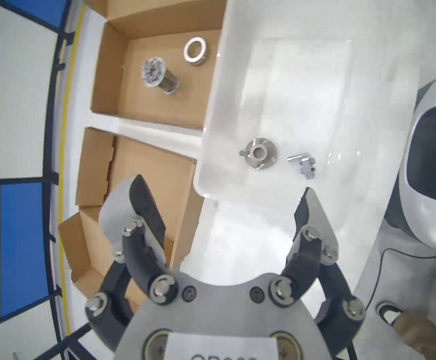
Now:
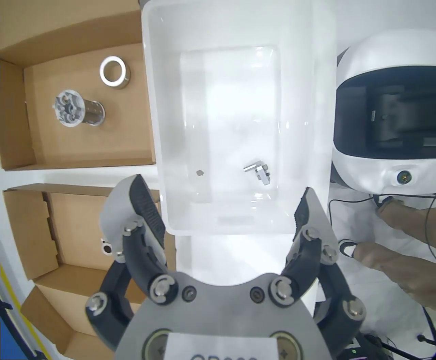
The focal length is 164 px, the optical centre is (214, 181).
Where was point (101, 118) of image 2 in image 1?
[175, 88]
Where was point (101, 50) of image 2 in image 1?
[190, 33]
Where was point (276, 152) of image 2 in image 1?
[329, 149]
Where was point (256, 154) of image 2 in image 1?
[306, 147]
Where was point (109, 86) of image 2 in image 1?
[188, 62]
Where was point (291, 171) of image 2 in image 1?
[343, 174]
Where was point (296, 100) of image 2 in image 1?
[366, 97]
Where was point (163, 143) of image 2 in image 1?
[216, 107]
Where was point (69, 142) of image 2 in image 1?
[145, 105]
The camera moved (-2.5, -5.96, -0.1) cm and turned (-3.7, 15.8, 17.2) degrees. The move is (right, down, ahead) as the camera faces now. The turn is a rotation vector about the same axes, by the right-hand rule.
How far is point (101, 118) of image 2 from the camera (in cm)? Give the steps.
In image 1: (175, 88)
Lens distortion: too large to triangulate
Estimated depth ≈ 30.4 cm
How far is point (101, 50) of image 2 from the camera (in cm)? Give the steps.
In image 1: (190, 33)
Lens distortion: too large to triangulate
Estimated depth ≈ 28.4 cm
